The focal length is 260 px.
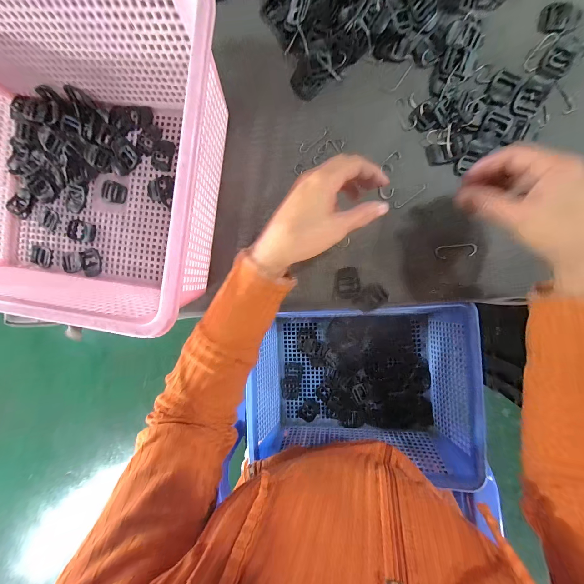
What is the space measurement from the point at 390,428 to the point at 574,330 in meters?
0.302

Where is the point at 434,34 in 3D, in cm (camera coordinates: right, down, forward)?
(16.5, -29.8, 29.6)

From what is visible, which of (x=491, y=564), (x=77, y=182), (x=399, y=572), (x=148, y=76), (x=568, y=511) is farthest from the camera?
(x=77, y=182)

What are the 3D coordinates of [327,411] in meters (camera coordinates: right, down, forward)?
(0.061, 0.208, 0.446)

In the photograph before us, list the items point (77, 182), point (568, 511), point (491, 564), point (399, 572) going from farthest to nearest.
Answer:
1. point (77, 182)
2. point (568, 511)
3. point (491, 564)
4. point (399, 572)

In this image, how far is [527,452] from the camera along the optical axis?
0.866ft

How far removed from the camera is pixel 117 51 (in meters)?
0.282

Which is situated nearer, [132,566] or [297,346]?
[132,566]

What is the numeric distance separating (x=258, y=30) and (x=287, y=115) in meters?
0.121

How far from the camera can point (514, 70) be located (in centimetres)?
28.8

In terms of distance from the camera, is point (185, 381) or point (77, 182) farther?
point (77, 182)

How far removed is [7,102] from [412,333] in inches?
27.89

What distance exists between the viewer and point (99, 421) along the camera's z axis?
1572mm

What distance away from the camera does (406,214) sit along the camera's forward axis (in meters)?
0.304

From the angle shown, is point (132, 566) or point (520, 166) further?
point (520, 166)

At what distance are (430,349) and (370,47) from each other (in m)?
0.421

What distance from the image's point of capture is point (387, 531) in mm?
177

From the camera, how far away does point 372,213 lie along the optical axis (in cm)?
23.5

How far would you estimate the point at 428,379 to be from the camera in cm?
41.9

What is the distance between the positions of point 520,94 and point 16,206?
0.687 metres

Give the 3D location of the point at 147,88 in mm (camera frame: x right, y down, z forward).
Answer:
(-183, -257, 323)

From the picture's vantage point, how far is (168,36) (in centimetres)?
25.6

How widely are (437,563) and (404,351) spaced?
291 mm
